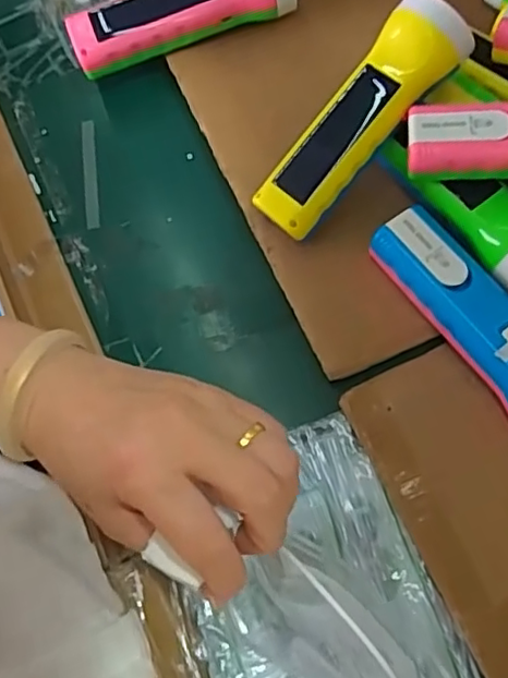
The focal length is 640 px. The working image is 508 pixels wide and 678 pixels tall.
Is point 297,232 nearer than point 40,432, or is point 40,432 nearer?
point 40,432

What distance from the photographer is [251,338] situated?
1.381 ft

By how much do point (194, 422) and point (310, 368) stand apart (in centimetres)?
15.0

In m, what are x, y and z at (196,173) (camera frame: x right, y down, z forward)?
(-0.041, -0.120, 0.463)

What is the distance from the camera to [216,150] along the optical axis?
1.493 ft

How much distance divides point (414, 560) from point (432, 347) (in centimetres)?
12.9

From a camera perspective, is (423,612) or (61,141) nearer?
(423,612)

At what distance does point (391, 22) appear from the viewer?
38.4cm

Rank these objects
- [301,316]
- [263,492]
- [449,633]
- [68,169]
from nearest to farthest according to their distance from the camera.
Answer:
[263,492] < [449,633] < [301,316] < [68,169]

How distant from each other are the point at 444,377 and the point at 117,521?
0.216 meters

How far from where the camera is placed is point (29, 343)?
12.23 inches

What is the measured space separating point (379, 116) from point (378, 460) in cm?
20.7

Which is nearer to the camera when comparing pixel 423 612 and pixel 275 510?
pixel 275 510

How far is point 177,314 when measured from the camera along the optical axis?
44.1 cm

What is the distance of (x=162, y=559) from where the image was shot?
283 millimetres

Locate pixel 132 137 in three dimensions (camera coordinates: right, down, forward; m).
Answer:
(-0.090, -0.150, 0.478)

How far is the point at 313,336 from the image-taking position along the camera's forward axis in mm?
410

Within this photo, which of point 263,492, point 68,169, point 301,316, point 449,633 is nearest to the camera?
point 263,492

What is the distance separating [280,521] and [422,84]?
0.875 feet

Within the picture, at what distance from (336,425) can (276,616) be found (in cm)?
11.5

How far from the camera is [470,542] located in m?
0.372

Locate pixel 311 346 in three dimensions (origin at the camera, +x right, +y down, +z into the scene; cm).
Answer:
(3.7, 0.4, 40.9)

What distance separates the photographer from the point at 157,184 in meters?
0.464
